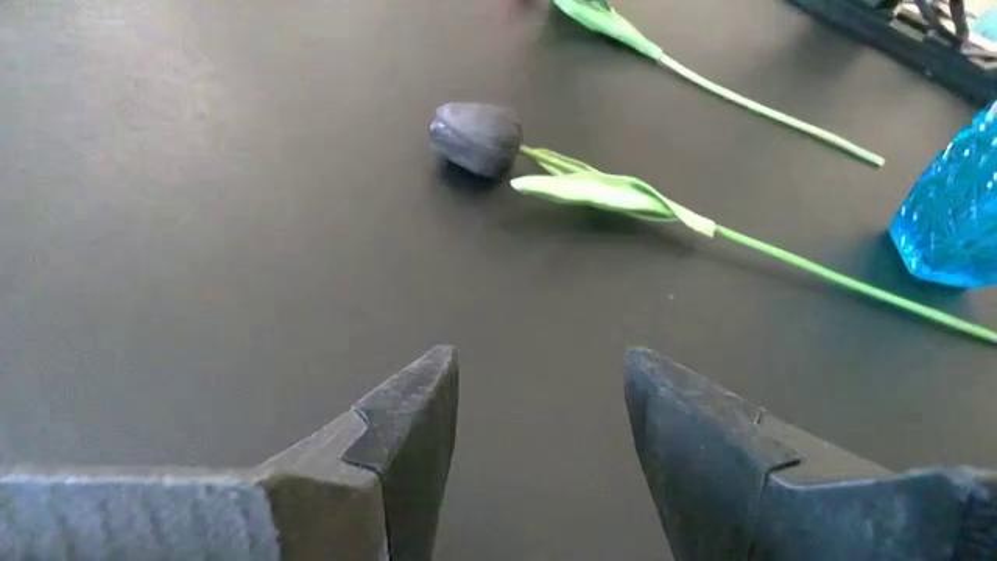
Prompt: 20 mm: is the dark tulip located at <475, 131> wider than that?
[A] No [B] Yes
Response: [B] Yes

